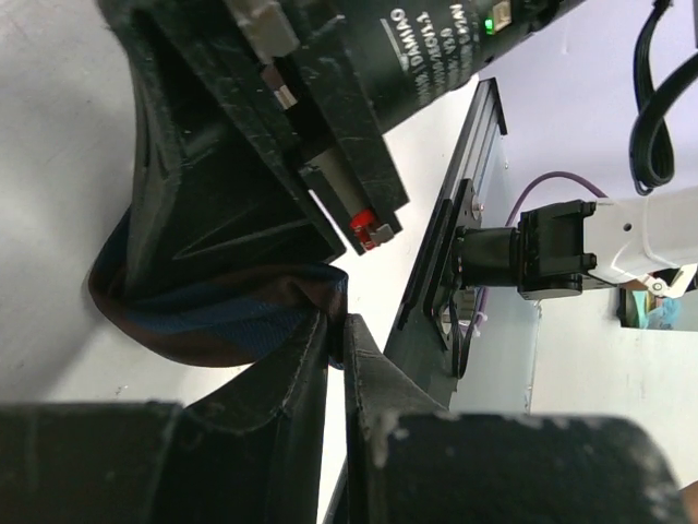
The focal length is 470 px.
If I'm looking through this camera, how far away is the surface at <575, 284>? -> ~0.416 m.
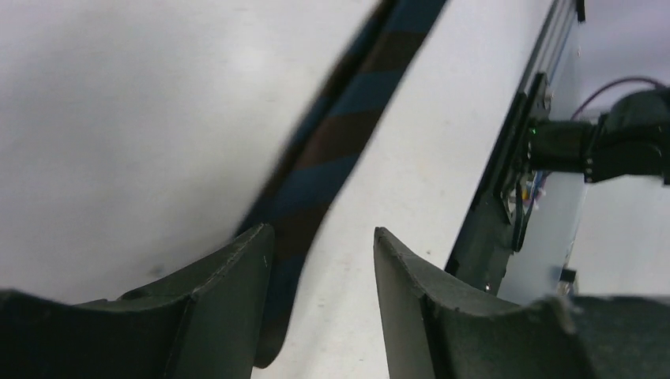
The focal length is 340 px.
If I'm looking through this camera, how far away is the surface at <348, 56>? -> ~0.186 m.
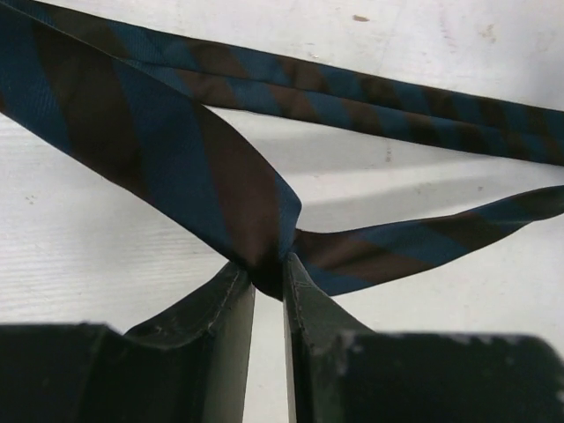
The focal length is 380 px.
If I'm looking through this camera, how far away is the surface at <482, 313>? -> ~0.379 m.
